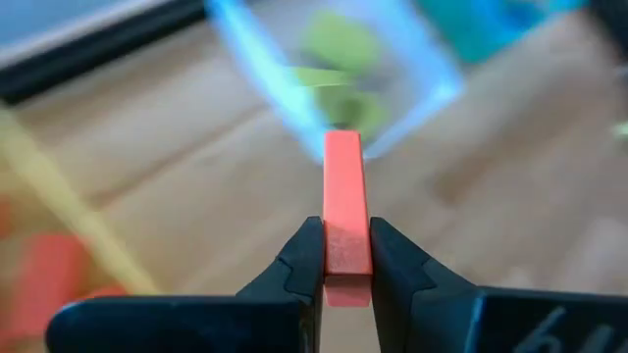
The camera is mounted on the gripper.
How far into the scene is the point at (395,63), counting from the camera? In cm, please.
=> Around 29.9 cm.
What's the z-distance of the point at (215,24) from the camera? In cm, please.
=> Around 28.7 cm.
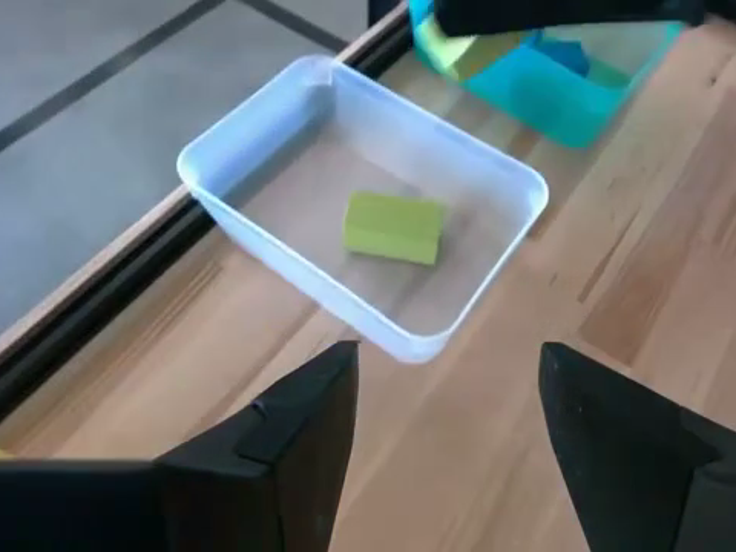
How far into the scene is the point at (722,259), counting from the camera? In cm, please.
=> Around 32.2 cm.
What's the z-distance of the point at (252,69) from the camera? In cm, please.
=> Around 165.3 cm.
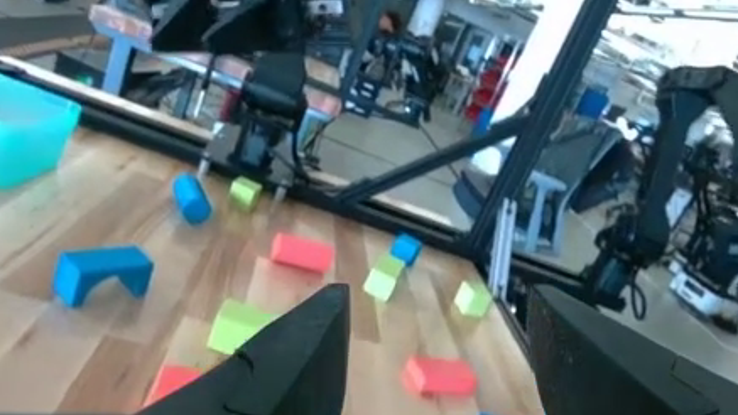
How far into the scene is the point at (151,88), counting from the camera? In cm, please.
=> Around 246.7 cm.
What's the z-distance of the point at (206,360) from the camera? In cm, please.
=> Around 40.9 cm.
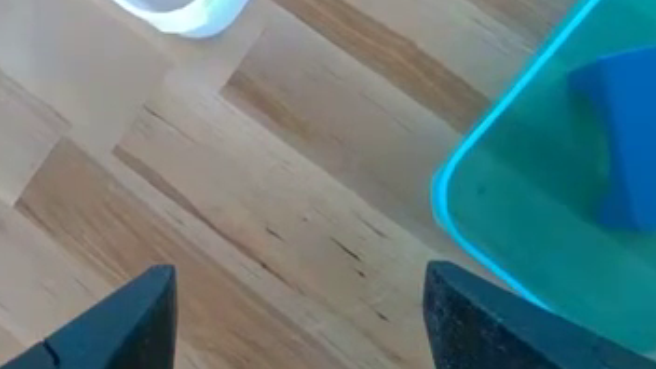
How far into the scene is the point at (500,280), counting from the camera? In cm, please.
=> Around 25.2 cm.
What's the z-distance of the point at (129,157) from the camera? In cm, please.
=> Around 24.7 cm.
